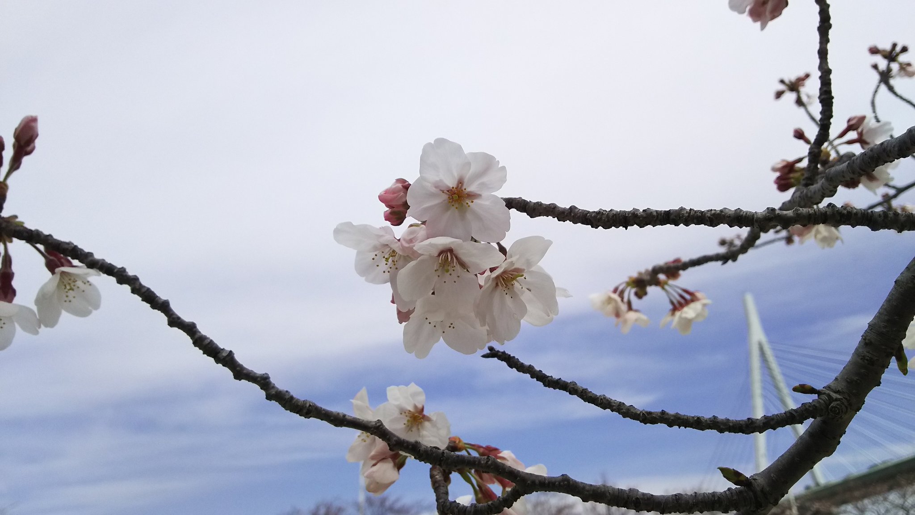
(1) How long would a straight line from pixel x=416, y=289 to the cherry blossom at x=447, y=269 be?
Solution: 1.3cm.
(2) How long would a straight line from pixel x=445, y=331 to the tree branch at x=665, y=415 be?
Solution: 8.5cm.
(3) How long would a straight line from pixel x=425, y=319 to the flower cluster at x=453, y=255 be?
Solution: 3.1cm.
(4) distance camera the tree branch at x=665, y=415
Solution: 23.4cm.
